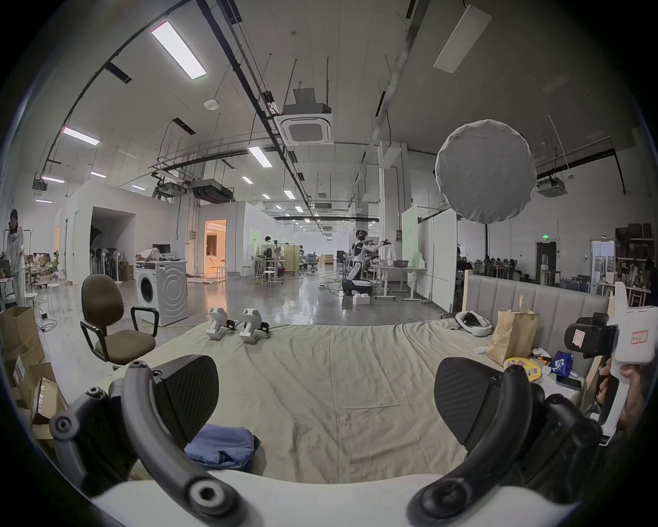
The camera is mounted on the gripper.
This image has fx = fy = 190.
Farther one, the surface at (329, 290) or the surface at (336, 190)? The surface at (336, 190), by depth.
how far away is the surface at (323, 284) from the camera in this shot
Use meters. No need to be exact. 5.8 m or so.
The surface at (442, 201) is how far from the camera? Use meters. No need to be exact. Close to 6.3 m.
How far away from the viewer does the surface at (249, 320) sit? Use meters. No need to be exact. I'd estimate 1.0 m.
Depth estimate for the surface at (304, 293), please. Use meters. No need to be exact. 4.8 m, roughly.
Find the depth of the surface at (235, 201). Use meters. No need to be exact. About 7.0 m from the camera.
